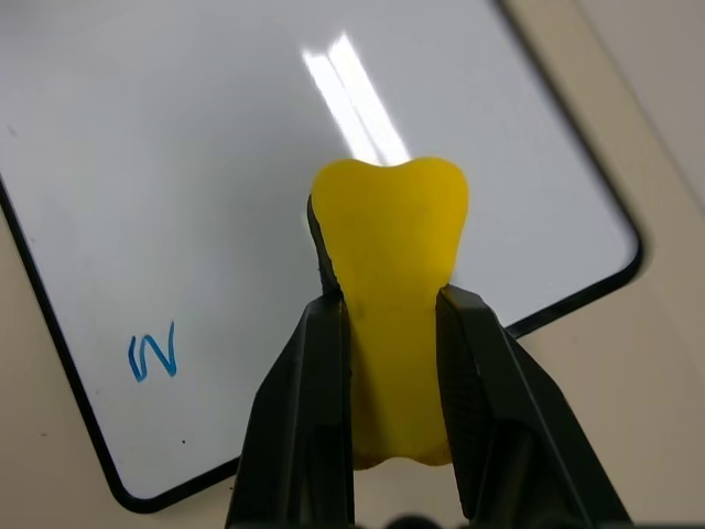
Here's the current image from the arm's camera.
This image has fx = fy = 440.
camera depth of the spot at pixel [371, 348] (cm)	9.3
the spot at pixel [299, 354] distance to camera (cm)	7.4
the spot at pixel [299, 354] to the spot at pixel [371, 348] dist (cm)	2.3
distance camera to the spot at pixel [497, 396] (cm)	6.5
the spot at pixel [497, 396] to the spot at pixel [454, 108] straight line (cm)	12.7
the spot at pixel [454, 108] camera depth (cm)	16.3
